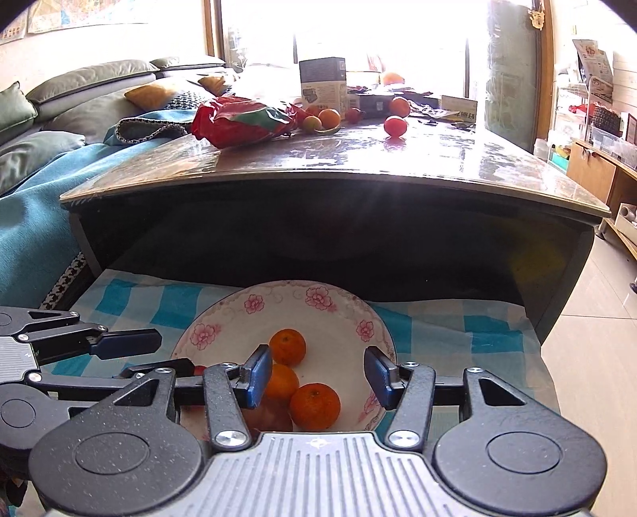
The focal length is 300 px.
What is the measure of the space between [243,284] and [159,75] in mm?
1699

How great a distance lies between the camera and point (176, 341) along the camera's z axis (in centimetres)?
27.4

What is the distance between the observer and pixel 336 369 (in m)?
0.228

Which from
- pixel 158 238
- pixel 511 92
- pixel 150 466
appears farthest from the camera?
pixel 511 92

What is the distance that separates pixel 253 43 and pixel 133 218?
2.683 meters

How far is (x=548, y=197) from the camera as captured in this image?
169mm

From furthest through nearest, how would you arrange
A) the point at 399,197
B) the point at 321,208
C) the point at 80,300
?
the point at 80,300 → the point at 321,208 → the point at 399,197

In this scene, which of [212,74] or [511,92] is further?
[511,92]

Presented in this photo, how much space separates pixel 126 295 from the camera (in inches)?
12.67

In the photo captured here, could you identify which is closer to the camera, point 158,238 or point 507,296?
point 507,296

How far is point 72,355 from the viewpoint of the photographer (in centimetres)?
13.4

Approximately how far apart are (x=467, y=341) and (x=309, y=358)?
0.139 meters

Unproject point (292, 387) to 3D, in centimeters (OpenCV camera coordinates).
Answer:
(-1.9, 7.6, 19.9)

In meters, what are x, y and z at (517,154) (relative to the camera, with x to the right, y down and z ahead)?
(0.248, -0.158, 0.283)

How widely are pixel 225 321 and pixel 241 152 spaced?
0.175 metres

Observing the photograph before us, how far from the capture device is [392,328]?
247 millimetres

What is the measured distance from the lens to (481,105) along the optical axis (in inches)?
75.58

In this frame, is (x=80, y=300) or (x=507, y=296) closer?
(x=507, y=296)

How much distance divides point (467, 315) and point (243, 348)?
21.1cm

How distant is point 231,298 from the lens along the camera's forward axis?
27.1 cm

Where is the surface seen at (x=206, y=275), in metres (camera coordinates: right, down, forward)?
(-0.129, -0.007, 0.319)

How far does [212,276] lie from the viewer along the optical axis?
0.318 metres

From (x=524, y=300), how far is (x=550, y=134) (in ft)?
6.540
